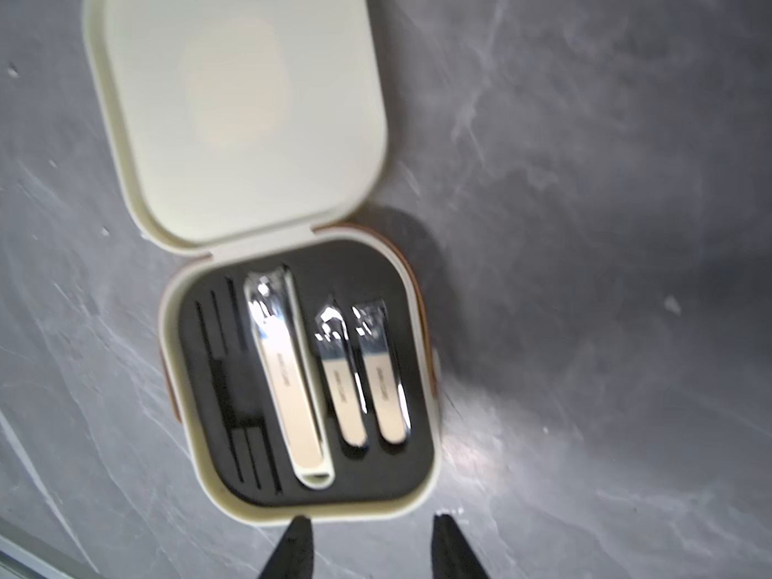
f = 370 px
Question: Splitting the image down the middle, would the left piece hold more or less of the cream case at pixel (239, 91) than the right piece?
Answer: more

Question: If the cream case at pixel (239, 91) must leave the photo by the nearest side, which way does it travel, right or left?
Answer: left

